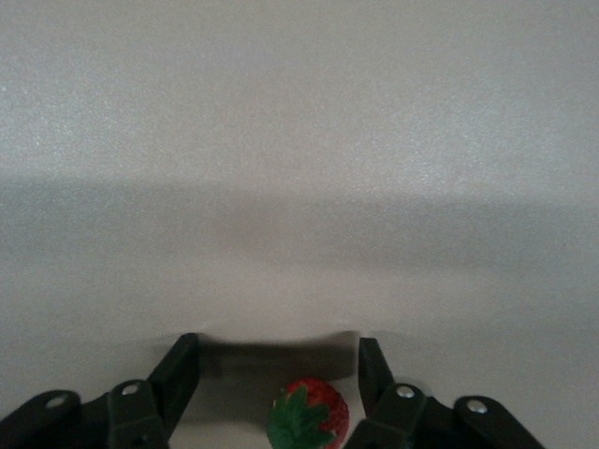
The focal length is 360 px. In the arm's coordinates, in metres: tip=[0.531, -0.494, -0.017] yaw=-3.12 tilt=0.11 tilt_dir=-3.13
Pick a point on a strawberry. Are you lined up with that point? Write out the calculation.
Strawberry: pixel (309, 417)
Spot straight below the gripper: (279, 365)
Gap right in the image ≈ 0.009 m
Gap up in the image ≈ -0.005 m
Image right, in the arm's axes = (cos(yaw), sin(yaw)) = (cos(-3.12), sin(-3.12)) = (-1.000, -0.022)
Image up, in the arm's axes = (-sin(yaw), cos(yaw)) = (0.022, -1.000)
Move = gap right × image right + gap up × image up = 0.009 × (-1.000, -0.022) + (-0.005) × (0.022, -1.000) = (-0.009, 0.005) m
Goal = tip + move = (0.531, -0.494) + (-0.009, 0.005) = (0.522, -0.489) m
Distance to move = √((-0.009)² + 0.005²) = 0.010 m
Lined up (within 0.02 m)? 0.010 < 0.02, so yes
